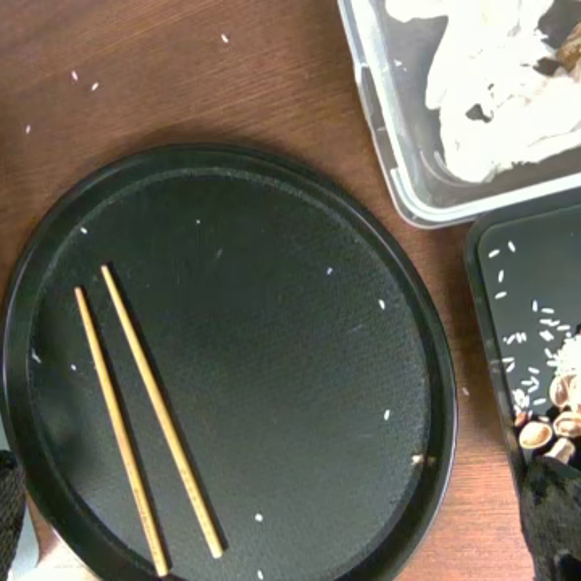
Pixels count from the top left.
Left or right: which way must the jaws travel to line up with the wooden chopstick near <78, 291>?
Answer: left
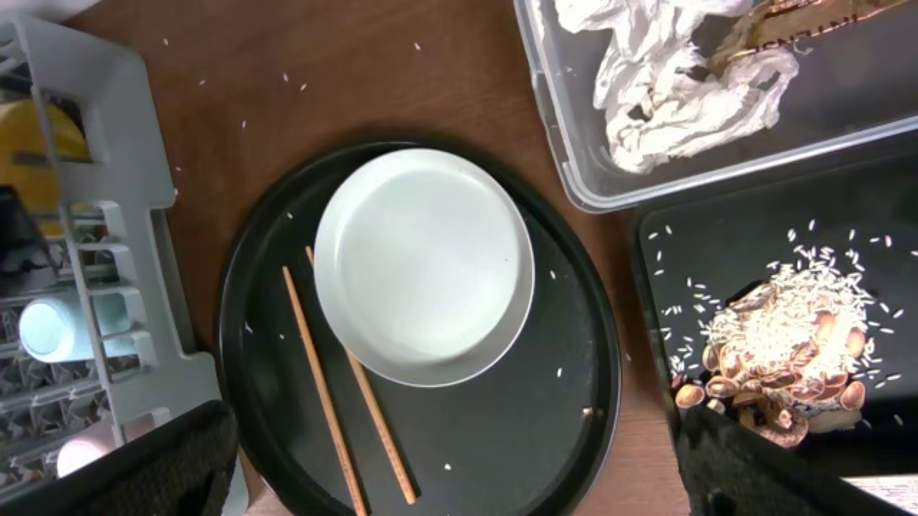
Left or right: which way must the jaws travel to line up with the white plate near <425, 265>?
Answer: left
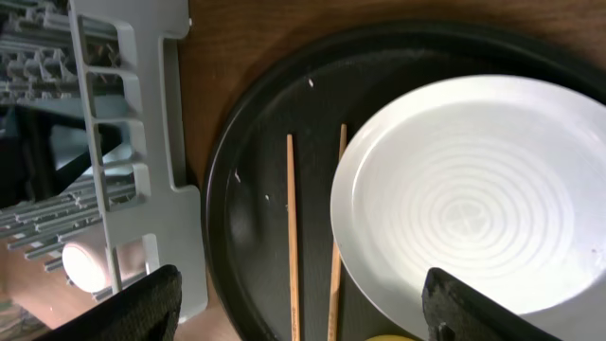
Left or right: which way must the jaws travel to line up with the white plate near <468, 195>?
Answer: right
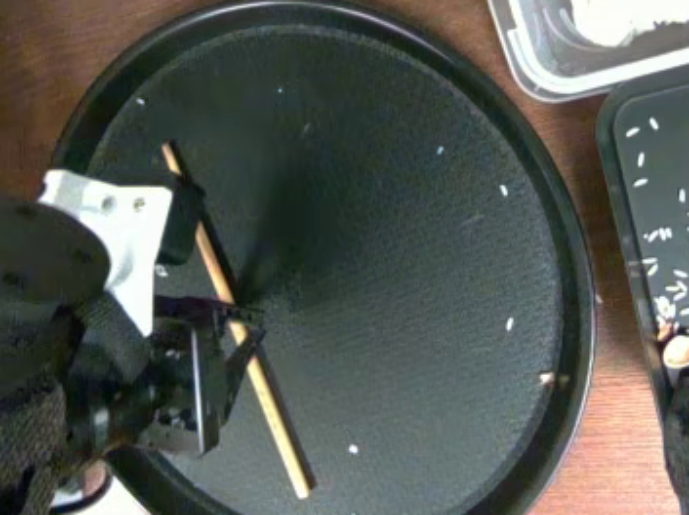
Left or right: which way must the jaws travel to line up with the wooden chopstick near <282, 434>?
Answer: left
